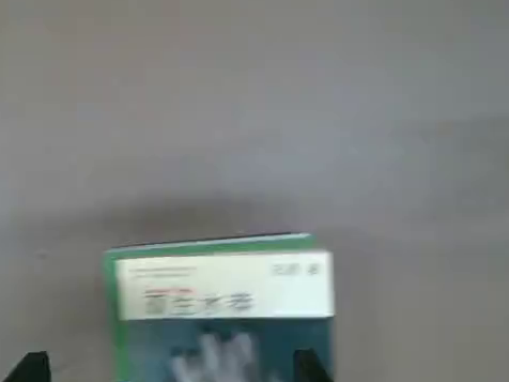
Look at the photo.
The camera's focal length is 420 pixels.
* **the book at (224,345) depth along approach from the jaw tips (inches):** 7
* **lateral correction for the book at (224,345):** right
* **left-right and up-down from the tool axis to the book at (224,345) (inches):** right: 1, then down: 3
